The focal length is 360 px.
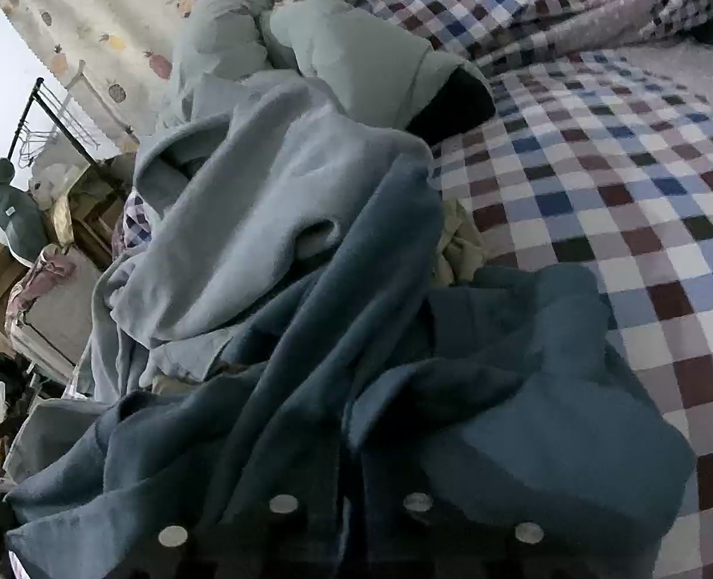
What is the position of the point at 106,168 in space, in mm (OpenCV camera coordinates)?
(-1027, -547, 1185)

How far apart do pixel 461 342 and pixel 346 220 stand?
0.215ft

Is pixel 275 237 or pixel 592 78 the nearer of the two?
pixel 275 237

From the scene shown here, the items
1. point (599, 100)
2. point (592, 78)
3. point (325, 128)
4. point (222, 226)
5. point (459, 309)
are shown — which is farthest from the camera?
point (592, 78)

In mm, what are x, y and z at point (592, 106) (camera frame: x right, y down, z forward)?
(247, -205, 287)

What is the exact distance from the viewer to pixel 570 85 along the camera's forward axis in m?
0.339

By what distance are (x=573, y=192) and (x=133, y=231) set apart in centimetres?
88.7

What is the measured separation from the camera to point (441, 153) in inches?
13.89

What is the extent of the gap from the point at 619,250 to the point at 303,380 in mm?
194

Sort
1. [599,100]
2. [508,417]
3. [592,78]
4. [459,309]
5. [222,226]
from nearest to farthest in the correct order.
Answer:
[508,417], [459,309], [222,226], [599,100], [592,78]

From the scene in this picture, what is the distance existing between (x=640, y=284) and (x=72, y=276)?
57.71 inches

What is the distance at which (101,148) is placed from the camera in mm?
1169

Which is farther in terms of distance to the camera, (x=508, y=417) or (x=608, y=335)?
(x=608, y=335)

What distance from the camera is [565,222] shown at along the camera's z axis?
209mm

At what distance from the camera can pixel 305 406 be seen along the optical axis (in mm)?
104

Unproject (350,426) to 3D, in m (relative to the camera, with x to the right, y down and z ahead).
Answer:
(-0.002, 0.040, 0.100)

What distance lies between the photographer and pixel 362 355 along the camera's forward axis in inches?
4.50

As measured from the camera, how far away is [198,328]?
7.65 inches

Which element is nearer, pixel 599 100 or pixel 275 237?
pixel 275 237

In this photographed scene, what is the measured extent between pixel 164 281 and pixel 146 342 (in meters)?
0.057

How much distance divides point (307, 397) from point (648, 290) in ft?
0.602

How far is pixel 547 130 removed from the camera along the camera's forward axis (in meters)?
0.289

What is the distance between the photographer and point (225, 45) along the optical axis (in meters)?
0.331
